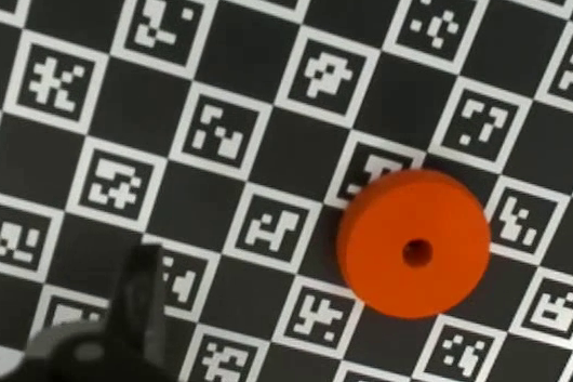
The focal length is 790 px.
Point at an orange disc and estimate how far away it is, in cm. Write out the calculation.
Pixel: (415, 231)
Edges: (337, 244), (489, 244)
Span in pixels = 489 − 337 = 152 px
Actual span ≈ 3.7 cm
Depth = focal length × actual span / span in pixels = 790 × 3.7 / 152 = 19.2 cm
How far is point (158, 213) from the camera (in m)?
0.194
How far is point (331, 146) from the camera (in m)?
0.192
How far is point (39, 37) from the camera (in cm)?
17.9
